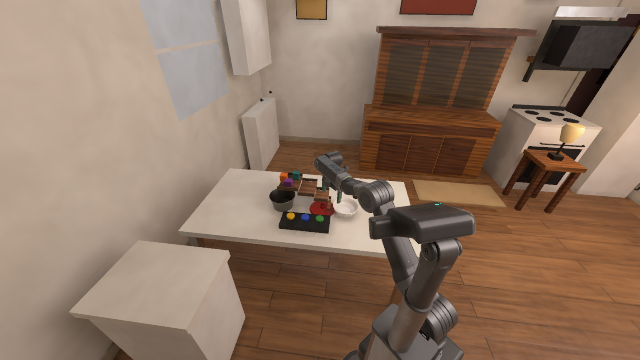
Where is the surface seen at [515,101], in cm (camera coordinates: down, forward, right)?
(-119.3, 360.9, 297.2)

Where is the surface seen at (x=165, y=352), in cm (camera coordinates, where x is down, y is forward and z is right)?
(97.3, 133.8, -87.1)

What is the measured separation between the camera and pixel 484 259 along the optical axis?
7.596ft

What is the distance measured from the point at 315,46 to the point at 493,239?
3.39 meters

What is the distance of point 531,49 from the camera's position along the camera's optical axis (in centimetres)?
322.4

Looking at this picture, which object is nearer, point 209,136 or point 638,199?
point 209,136

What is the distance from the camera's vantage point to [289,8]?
10.826ft

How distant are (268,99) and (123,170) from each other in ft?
8.11

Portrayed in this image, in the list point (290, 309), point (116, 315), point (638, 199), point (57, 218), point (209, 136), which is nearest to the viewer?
point (116, 315)

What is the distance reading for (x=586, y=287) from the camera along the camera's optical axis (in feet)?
6.85

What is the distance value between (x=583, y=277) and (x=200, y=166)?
3.79 meters

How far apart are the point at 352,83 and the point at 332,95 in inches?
14.46

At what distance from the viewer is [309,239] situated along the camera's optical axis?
5.054 feet

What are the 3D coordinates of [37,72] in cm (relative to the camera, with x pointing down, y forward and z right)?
(-50.5, 111.5, -132.8)

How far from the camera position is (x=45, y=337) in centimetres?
123.1

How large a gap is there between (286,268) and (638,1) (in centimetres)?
506.9

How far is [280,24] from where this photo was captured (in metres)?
3.42

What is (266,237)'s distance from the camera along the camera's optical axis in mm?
1550

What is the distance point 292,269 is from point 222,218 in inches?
34.30

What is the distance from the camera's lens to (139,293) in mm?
1199

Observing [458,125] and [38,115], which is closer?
[38,115]

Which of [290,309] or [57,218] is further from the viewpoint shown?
[290,309]

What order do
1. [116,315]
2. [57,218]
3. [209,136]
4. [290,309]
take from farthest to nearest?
[209,136], [290,309], [57,218], [116,315]
